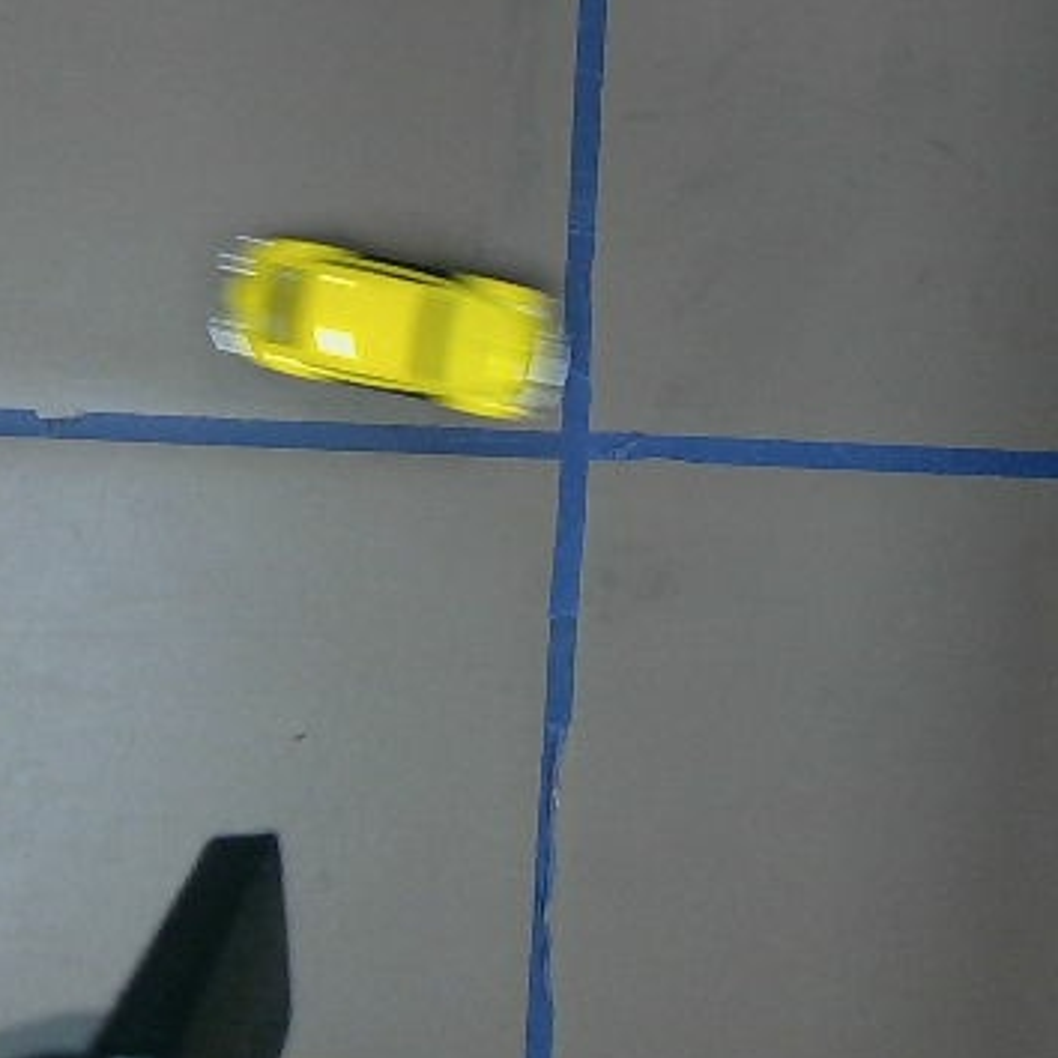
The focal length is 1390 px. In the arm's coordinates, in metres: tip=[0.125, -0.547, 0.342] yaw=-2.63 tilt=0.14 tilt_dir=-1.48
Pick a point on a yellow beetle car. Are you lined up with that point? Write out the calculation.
Yellow beetle car: at (464, 342)
Spot straight below the gripper: (578, 535)
Error right in the image ≈ -0.038 m
Error up in the image ≈ 0.071 m
Image right, in the arm's axes = (cos(yaw), sin(yaw)) = (cos(-2.63), sin(-2.63)) = (-0.872, -0.490)
Image up, in the arm's axes = (-sin(yaw), cos(yaw)) = (0.490, -0.872)
Move = error right × image right + error up × image up = -0.038 × (-0.872, -0.490) + 0.071 × (0.490, -0.872) = (0.068, -0.043) m
Target = tip + move = (0.125, -0.547) + (0.068, -0.043) = (0.193, -0.590) m
Distance to move = √(0.068² + (-0.043)²) = 0.080 m
Lined up (within 0.02 m)? 0.080 ≥ 0.02, so no
